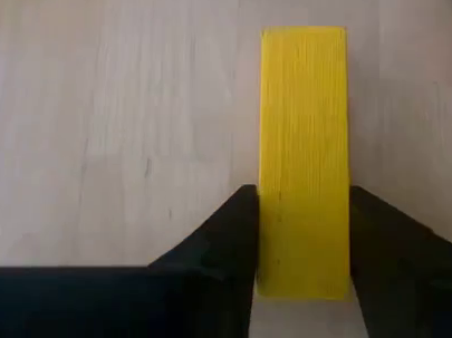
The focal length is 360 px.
<question>After a vertical flip (top swapped with bottom), which half of the image would the yellow bar block at (303, 114) be in, right or left?</question>
<answer>Right.</answer>
<question>If the centre marker had to be moved to sit on the yellow bar block at (303, 114), should the marker go right or left?</question>
<answer>Right.</answer>
